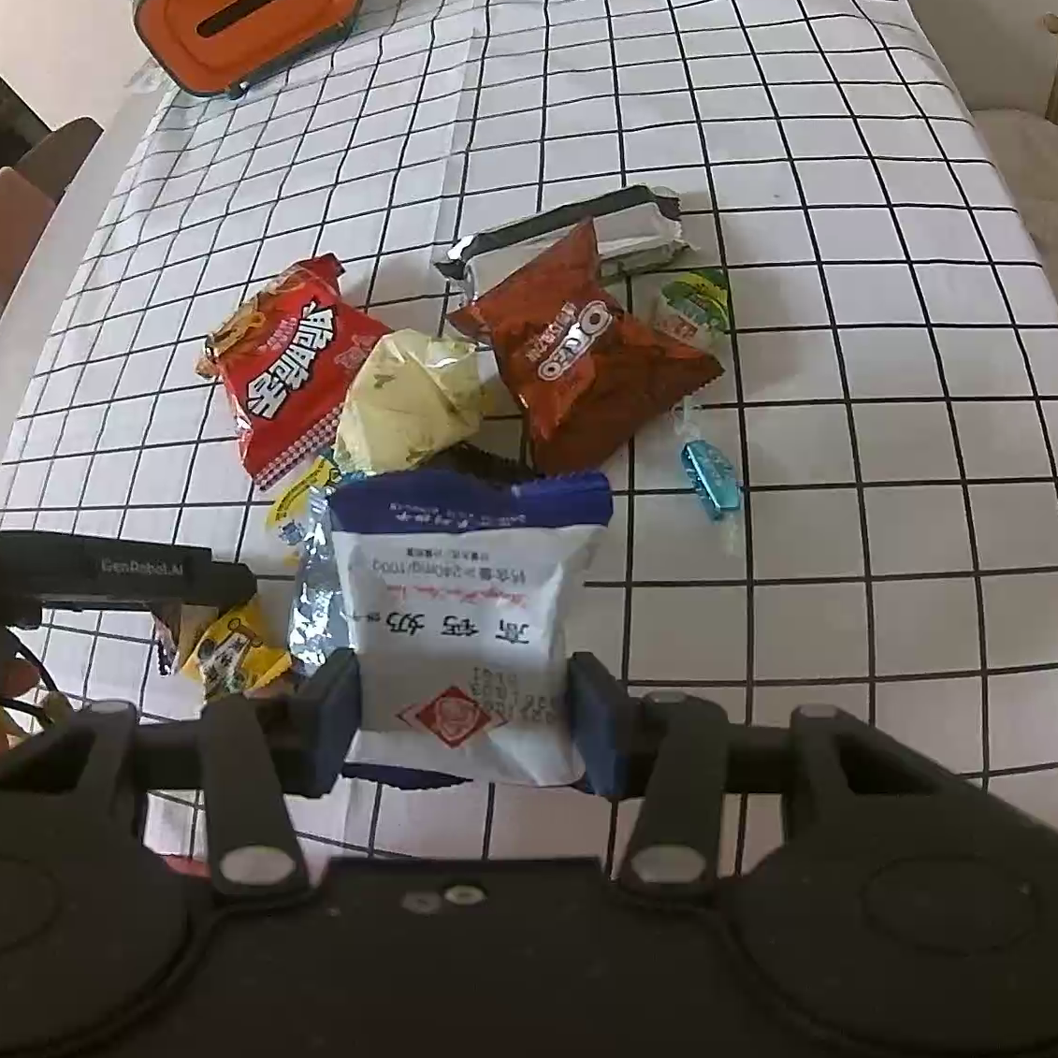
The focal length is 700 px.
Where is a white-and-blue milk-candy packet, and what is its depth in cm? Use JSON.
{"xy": [462, 573], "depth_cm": 13.5}
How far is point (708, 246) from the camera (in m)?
0.312
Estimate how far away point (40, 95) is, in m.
0.942
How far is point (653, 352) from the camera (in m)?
0.261
